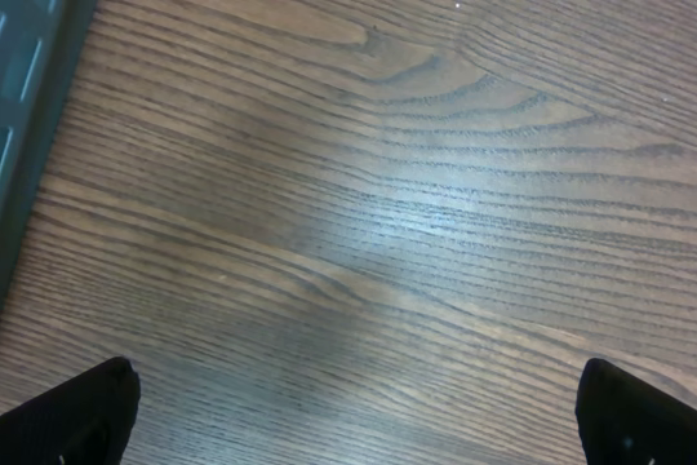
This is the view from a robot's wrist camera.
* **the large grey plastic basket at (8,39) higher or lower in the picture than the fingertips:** Higher.
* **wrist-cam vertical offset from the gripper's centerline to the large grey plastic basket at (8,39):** Up: 69 mm.
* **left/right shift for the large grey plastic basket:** Left: 120 mm.
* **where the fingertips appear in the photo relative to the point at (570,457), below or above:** Above.
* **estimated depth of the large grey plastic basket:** 145 mm.
